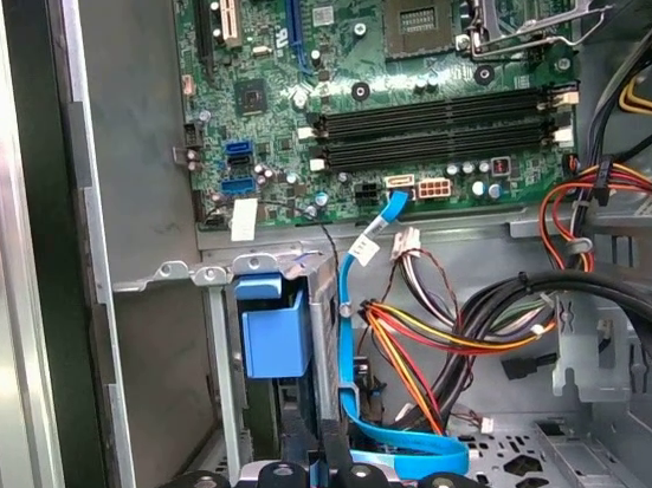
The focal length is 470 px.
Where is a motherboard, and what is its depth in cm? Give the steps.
Position in the image: (341, 88)
Endpoints: (184, 99), (575, 84)
Size in pixels = √((575 − 184)² + (99 − 84)²) = 391 px
Physical size ≈ 24.4 cm
Depth = focal length × physical size ÷ size in pixels = 470 × 24.4 ÷ 391 = 29.3 cm
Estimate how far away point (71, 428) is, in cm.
18.1
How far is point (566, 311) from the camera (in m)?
0.250
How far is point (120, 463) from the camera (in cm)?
18.5
